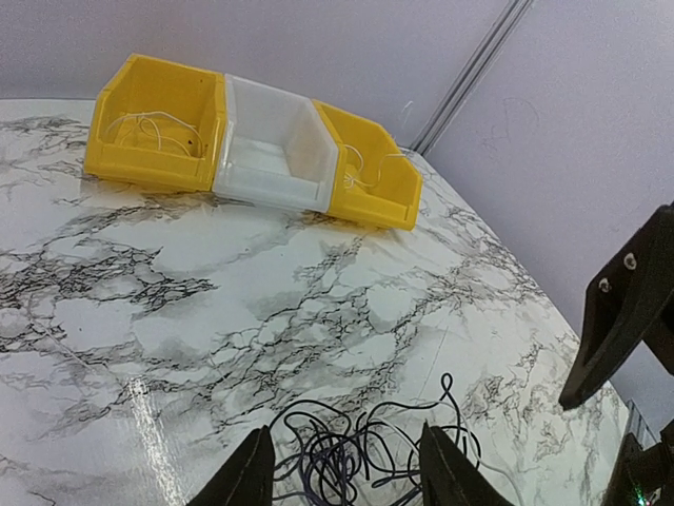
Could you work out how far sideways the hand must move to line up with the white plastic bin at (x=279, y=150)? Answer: Left 3.5 in.
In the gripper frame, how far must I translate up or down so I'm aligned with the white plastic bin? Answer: Up 1.2 in.
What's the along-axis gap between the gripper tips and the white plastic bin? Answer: About 16.5 in.
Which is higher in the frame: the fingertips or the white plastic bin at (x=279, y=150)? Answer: The white plastic bin at (x=279, y=150).
